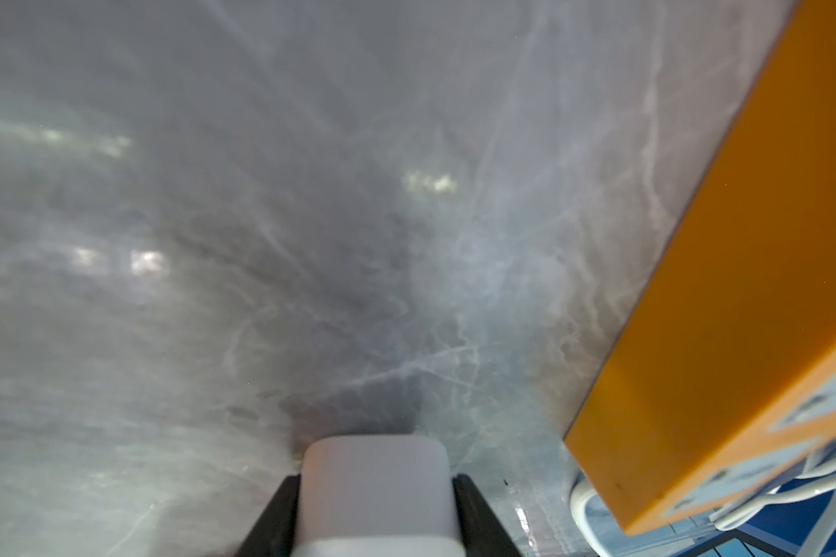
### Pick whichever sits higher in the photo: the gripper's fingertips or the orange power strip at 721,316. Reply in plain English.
In the photo, the orange power strip at 721,316 appears higher than the gripper's fingertips.

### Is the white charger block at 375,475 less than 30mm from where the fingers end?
yes

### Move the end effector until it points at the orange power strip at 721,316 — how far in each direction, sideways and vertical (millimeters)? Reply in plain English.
68mm to the right and 54mm up in the gripper's own frame.

